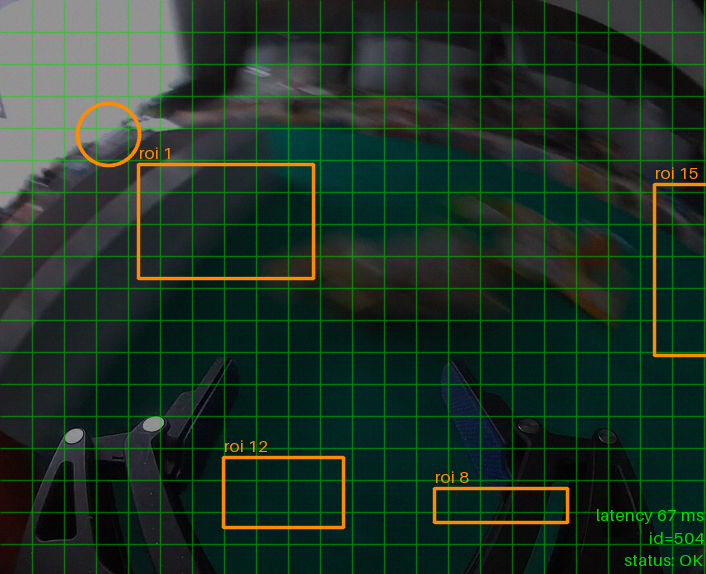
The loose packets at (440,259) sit twenty-one centimetres from the camera.
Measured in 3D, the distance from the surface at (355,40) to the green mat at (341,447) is one hundred fifty centimetres.
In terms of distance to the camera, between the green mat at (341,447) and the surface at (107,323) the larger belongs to the surface at (107,323).
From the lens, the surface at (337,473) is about sixteen centimetres away.
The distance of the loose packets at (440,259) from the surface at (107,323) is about twenty-nine centimetres.
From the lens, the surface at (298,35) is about one hundred six centimetres away.
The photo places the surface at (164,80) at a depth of one hundred thirty-five centimetres.
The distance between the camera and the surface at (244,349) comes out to twenty-two centimetres.
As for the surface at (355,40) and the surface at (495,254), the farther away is the surface at (355,40).
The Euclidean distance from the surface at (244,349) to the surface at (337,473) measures twelve centimetres.
